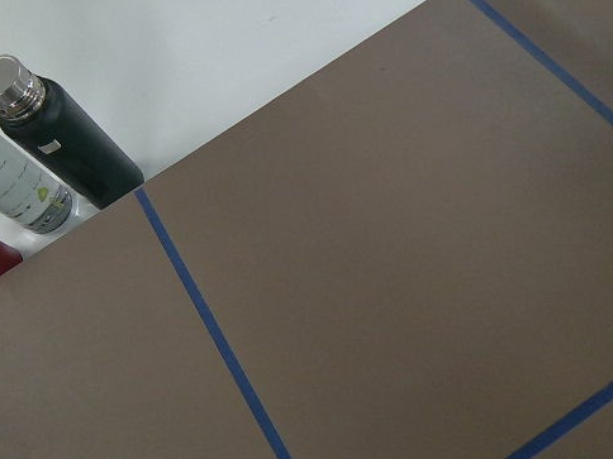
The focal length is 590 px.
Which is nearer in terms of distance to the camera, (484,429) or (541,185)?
(484,429)

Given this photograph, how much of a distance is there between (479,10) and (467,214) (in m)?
0.231

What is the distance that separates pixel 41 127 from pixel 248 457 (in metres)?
0.350

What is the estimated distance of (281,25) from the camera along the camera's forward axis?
793mm

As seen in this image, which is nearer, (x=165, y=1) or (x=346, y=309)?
(x=346, y=309)

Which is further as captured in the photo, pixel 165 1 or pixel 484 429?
pixel 165 1

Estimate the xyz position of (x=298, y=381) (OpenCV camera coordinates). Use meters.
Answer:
(-0.007, 0.128, 0.497)

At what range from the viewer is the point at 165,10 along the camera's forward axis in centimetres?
84.9

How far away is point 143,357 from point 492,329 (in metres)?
0.305

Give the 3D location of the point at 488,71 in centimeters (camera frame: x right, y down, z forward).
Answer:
(17.8, -15.5, 57.5)

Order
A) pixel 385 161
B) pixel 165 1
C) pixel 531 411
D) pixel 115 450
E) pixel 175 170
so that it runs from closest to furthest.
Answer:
pixel 531 411 < pixel 115 450 < pixel 385 161 < pixel 175 170 < pixel 165 1

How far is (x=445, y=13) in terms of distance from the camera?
61.3cm

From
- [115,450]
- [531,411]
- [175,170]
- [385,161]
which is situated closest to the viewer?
[531,411]

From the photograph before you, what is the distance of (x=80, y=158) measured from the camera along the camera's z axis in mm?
606

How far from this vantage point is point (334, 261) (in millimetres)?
532

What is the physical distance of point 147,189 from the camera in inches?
23.77

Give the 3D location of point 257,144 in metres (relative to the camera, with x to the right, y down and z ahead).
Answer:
(-0.050, -0.086, 0.600)

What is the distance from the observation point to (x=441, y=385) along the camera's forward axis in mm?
471

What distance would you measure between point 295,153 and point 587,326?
30.4cm

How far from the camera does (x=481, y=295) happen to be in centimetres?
49.2

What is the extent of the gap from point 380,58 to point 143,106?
13.54 inches

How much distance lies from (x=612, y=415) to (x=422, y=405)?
0.456ft

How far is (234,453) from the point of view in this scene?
48.5 cm
